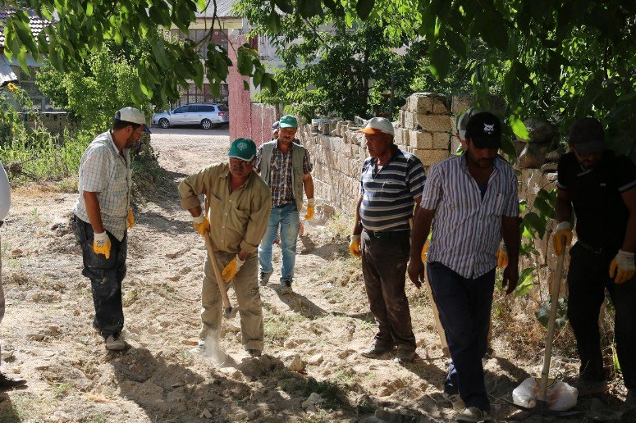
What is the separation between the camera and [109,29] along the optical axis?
188 inches

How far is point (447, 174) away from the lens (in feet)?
16.1

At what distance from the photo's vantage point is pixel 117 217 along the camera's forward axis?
604cm

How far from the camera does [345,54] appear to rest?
13.2 metres

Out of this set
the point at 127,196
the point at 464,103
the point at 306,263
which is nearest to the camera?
the point at 127,196

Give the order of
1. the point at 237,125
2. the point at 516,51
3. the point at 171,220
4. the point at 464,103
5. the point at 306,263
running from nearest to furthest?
the point at 516,51
the point at 464,103
the point at 306,263
the point at 171,220
the point at 237,125

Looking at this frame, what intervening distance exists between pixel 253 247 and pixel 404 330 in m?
1.37

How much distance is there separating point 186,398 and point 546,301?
280 cm

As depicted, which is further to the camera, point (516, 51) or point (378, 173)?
point (378, 173)

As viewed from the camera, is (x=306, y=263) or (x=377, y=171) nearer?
(x=377, y=171)

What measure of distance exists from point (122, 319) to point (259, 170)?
2.53 meters

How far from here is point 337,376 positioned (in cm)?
590

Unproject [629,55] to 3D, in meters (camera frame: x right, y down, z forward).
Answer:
(2.28, -1.14, 5.83)

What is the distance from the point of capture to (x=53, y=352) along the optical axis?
19.7 feet

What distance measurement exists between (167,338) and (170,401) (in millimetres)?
1394

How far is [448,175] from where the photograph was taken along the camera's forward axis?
4898 millimetres

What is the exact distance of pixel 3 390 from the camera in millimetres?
5099

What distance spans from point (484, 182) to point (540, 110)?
217 cm

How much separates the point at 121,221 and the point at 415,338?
8.74ft

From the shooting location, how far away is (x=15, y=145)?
14930 mm

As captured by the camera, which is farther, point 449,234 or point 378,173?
point 378,173

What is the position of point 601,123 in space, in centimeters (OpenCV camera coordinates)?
(175, -54, 488)

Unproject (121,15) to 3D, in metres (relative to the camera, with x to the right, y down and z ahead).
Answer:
(-1.25, -1.26, 4.99)
